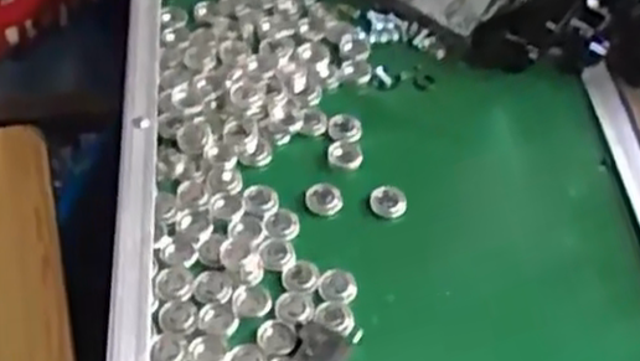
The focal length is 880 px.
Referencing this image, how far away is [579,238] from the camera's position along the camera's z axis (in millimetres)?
443

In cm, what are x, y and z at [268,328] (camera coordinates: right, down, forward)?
(-2.4, 6.8, 40.4)

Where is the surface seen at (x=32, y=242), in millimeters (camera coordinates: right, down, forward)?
(-231, 50, 706)

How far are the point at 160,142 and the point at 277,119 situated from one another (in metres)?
0.065

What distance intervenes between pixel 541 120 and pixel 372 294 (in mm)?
158

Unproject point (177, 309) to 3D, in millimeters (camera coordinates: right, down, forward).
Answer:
(-66, 60, 407)

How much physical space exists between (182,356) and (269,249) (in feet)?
0.229

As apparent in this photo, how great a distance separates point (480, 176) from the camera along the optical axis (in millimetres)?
472

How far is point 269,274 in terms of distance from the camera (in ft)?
1.397

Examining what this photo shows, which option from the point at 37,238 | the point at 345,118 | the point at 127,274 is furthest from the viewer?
the point at 37,238

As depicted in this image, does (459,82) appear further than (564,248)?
Yes

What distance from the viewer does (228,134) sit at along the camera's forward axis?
1.548 feet

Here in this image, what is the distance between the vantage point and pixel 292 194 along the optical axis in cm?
45.8

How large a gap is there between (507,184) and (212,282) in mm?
166

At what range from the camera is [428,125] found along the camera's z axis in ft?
1.645

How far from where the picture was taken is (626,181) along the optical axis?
470 millimetres

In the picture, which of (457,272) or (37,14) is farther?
(37,14)

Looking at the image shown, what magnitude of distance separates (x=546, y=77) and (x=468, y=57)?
1.91 inches

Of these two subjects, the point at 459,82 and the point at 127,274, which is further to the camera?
the point at 459,82

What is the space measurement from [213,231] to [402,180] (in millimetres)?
106

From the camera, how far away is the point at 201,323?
0.404 meters

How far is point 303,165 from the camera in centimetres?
47.2

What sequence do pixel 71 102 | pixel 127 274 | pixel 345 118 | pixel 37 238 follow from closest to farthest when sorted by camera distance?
1. pixel 127 274
2. pixel 345 118
3. pixel 37 238
4. pixel 71 102
